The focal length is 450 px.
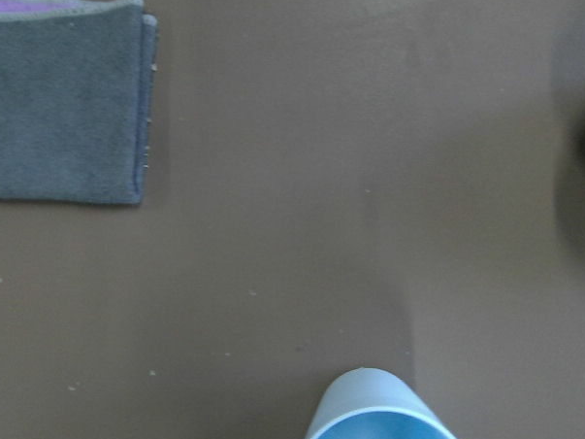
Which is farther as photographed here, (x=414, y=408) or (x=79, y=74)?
(x=79, y=74)

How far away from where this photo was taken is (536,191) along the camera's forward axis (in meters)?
0.260

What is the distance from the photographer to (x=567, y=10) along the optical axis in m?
0.260

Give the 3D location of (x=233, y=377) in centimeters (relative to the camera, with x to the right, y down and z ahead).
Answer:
(-3.6, 9.7, 27.5)

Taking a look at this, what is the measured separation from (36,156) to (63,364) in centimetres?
13.2

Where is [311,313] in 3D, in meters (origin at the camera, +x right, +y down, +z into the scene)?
(0.012, 0.057, 0.271)

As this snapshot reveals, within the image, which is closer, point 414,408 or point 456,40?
point 414,408

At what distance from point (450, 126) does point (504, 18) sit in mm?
70

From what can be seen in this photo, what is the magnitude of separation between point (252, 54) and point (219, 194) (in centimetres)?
8.8

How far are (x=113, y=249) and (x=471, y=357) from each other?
0.744ft

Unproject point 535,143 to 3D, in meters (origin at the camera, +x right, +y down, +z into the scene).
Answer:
(0.140, -0.044, 0.260)

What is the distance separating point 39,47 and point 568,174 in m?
0.329

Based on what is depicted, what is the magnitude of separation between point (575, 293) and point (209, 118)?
23.9cm

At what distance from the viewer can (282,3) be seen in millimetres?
274

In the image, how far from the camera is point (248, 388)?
0.898 ft

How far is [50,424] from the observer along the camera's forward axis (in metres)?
0.285

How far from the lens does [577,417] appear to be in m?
0.258

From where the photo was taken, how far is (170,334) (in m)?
0.278

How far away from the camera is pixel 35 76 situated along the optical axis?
27.9cm

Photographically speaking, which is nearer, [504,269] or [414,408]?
[414,408]

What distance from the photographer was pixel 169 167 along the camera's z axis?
27.9cm
